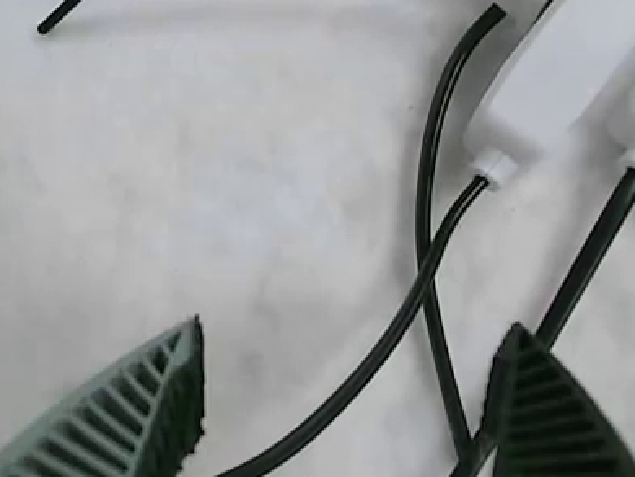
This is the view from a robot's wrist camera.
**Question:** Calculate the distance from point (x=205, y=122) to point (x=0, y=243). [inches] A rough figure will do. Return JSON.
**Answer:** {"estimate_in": 2}

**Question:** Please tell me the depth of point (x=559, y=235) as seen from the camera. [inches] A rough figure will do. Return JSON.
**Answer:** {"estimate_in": 7}

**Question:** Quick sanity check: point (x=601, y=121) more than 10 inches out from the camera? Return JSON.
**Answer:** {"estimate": false}

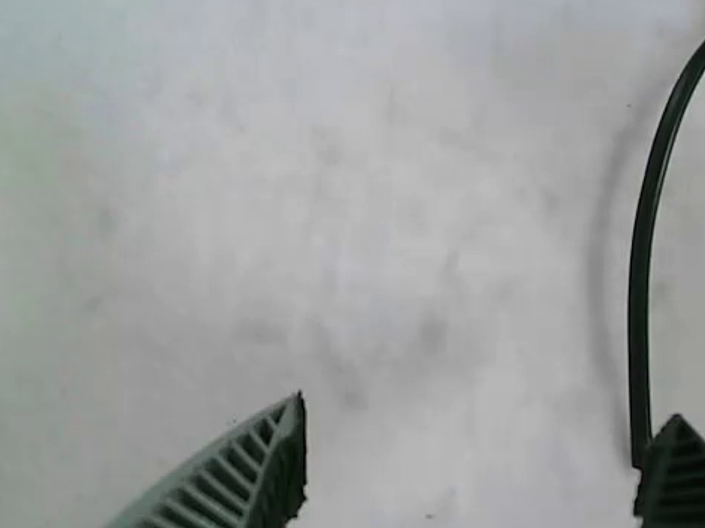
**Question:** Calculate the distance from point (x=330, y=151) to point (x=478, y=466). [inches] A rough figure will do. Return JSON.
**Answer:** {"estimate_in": 3}

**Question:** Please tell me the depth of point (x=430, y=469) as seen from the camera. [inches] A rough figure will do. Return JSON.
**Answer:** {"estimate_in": 6}

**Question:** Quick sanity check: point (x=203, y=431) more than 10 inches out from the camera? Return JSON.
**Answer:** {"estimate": false}

